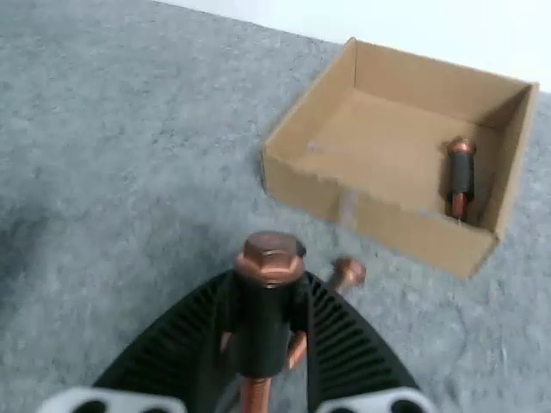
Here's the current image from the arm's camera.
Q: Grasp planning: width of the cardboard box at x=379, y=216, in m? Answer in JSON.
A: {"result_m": 0.150}
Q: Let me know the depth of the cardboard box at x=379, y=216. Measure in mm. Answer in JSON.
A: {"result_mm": 242}
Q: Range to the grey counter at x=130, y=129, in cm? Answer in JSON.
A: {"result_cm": 35.0}
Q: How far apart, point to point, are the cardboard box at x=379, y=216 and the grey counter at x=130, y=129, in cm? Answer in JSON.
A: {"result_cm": 23.8}
